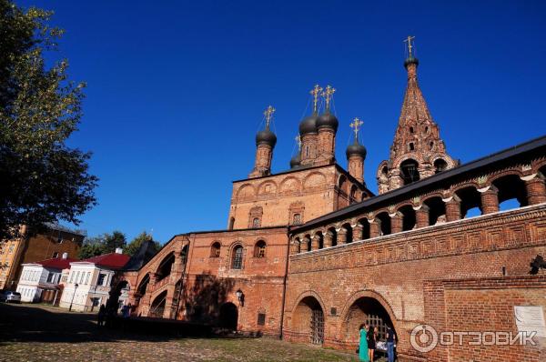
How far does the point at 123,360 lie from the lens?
376 inches

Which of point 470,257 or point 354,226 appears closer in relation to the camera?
point 470,257

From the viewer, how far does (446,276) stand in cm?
1091

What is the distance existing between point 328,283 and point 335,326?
184cm

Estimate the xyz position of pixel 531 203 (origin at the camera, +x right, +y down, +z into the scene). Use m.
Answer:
(6.82, 0.59, 9.51)

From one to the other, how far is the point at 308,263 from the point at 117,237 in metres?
56.5

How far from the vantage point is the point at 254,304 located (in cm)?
2070

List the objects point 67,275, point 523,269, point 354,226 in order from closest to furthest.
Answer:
point 523,269, point 354,226, point 67,275

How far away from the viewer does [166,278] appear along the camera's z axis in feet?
86.9

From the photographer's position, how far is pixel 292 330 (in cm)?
1825

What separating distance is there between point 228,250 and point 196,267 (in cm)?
295

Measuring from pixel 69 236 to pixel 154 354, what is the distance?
5384 cm

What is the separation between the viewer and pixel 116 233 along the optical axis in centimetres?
6631

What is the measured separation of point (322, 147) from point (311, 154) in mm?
1835

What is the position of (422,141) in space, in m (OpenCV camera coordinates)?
(11.75, -3.11, 28.34)

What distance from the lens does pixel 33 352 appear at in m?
9.45

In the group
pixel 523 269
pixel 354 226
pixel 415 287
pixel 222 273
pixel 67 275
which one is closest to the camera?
pixel 523 269

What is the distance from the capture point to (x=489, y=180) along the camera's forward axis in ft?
35.3

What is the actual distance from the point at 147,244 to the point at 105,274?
27.0ft

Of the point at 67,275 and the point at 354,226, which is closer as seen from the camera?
the point at 354,226

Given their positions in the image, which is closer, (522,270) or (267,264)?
(522,270)

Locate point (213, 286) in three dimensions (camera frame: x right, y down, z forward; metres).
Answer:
(-3.81, 6.72, 23.09)

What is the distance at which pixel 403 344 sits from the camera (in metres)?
11.7
